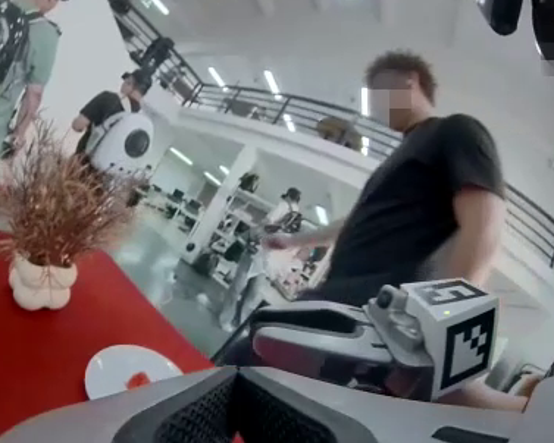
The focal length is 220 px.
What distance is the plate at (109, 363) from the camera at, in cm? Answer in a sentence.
The distance from the camera to the plate at (109, 363) is 20.9 cm.
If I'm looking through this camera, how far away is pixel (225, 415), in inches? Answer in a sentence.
Pixel (225, 415) appears at a camera distance of 3.0 in.
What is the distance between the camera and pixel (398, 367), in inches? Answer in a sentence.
From where the picture was taken, pixel (398, 367) is about 4.9 in away.
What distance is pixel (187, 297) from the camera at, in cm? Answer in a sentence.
The estimated depth of pixel (187, 297) from the camera is 228.6 cm.
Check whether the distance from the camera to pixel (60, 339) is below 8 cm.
no
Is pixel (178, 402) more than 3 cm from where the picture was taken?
yes
